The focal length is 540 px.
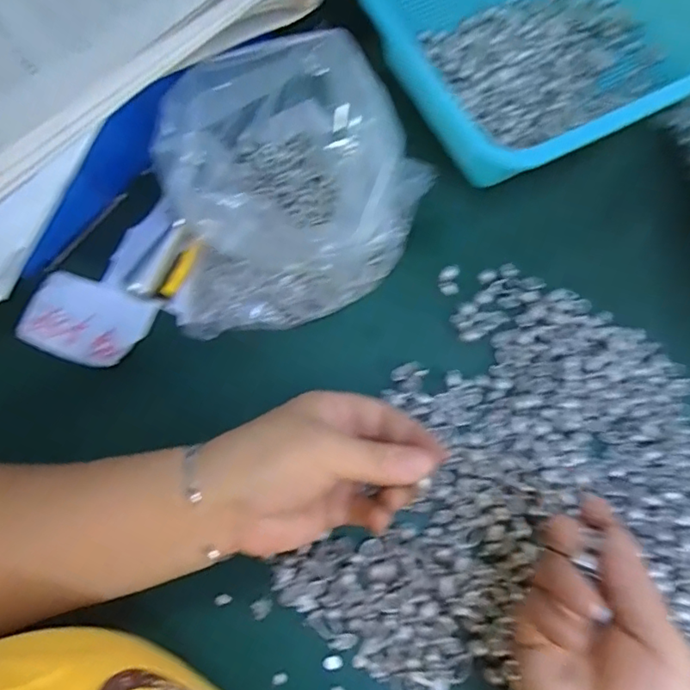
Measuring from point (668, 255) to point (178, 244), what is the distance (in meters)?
0.353

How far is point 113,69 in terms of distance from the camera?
0.945 ft

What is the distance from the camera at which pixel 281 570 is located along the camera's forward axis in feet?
1.045

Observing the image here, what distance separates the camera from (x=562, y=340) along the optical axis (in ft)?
1.200

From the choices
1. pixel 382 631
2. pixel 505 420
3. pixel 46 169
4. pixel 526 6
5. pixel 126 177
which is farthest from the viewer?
pixel 526 6

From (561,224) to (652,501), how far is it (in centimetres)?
19.7

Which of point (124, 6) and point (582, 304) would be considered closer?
point (124, 6)

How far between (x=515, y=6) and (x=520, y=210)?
0.607 ft

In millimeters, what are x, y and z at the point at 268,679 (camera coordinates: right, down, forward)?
(-43, 189, 303)

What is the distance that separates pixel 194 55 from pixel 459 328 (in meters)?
0.233

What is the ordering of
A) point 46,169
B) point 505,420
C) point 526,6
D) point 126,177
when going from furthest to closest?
1. point 526,6
2. point 126,177
3. point 505,420
4. point 46,169

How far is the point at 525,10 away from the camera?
44.1 centimetres

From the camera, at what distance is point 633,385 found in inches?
14.16

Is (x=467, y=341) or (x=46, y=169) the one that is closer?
(x=46, y=169)

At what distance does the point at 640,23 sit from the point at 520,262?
0.801 ft

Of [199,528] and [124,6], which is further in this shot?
[124,6]

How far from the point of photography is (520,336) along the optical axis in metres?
0.367

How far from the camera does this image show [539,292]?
1.232 feet

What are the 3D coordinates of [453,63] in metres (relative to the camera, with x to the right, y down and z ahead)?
(0.085, -0.219, 0.417)

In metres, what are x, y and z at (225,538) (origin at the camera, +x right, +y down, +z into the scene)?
(-0.056, 0.091, 0.252)

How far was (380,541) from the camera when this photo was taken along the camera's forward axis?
0.324m

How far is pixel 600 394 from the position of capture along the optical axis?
0.353m

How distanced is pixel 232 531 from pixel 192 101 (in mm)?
253
